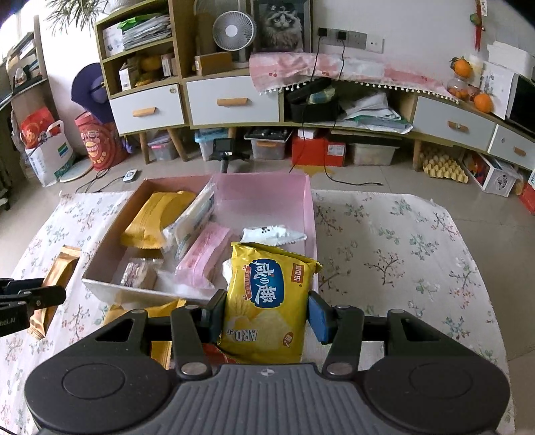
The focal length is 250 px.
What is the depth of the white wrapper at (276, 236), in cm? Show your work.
Real span ~ 6.4 cm
Edges: (242, 236), (306, 236)
Span in pixels = 306 - 242 = 64 px
Depth = focal length * real span / span in pixels = 250 * 6.4 / 64 = 25.0 cm
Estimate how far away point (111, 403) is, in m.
0.037
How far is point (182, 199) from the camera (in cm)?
32.9
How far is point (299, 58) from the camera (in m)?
0.750
